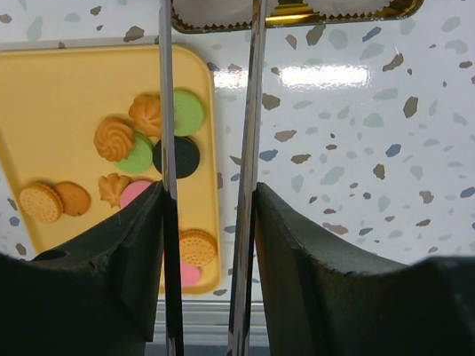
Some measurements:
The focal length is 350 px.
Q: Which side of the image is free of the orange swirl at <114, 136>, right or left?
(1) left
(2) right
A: (2) right
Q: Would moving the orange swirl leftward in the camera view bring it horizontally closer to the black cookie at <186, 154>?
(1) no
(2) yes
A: (1) no
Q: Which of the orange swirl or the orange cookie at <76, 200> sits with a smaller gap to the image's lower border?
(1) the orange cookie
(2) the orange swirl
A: (1) the orange cookie
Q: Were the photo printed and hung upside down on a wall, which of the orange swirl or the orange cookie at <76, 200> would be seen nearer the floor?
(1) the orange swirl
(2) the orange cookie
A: (1) the orange swirl
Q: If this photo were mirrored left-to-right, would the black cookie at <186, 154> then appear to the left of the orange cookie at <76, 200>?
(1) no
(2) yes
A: (2) yes
